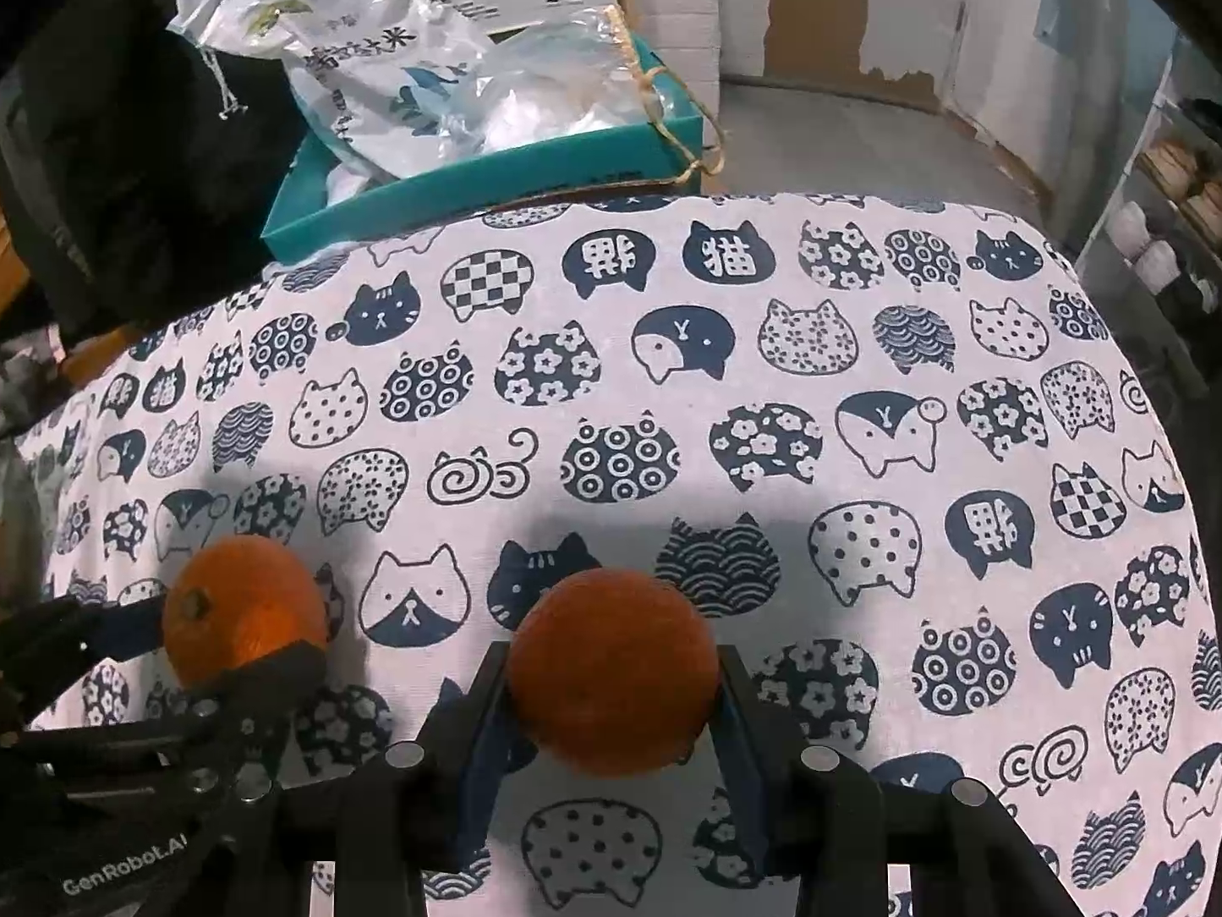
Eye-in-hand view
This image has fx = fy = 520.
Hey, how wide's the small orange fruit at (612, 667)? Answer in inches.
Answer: 1.7 in
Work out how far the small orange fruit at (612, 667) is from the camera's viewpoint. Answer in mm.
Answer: 94 mm
